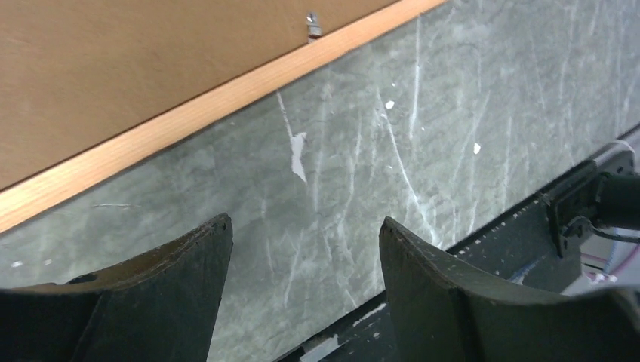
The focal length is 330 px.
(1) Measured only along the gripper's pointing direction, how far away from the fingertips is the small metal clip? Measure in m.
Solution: 0.122 m from the fingertips.
